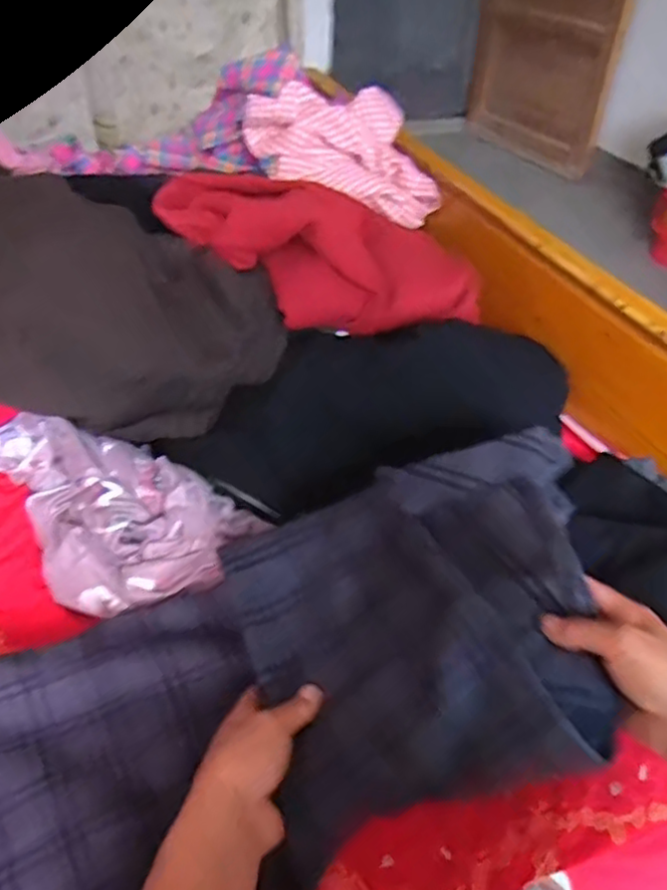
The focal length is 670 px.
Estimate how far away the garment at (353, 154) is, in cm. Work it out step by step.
Opposite edges: (242, 121), (440, 196)
True size: about 30.3 cm
Size in the image = sqrt((440 - 242)^2 + (196 - 121)^2) = 212 px
Depth = focal length * true size / size in the image = 670 * 30.3 / 212 = 95.8 cm
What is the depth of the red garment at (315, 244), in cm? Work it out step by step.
Opposite edges: (170, 229), (474, 271)
True size: about 34.9 cm
Size in the image = sqrt((474 - 170)^2 + (271 - 229)^2) = 307 px
Depth = focal length * true size / size in the image = 670 * 34.9 / 307 = 76.2 cm
